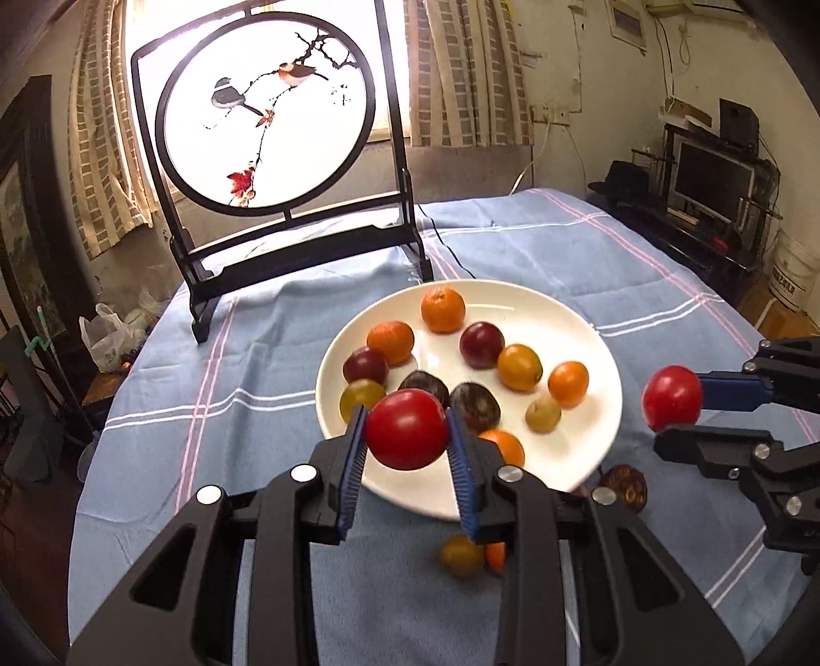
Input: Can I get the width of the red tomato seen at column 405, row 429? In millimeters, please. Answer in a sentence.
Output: The red tomato seen at column 405, row 429 is approximately 29 mm in width.
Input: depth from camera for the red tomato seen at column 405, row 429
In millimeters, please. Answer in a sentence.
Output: The estimated depth of the red tomato seen at column 405, row 429 from the camera is 100 mm.
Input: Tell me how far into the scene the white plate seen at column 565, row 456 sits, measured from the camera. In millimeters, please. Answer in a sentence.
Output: Looking through the camera, the white plate seen at column 565, row 456 is about 199 mm away.
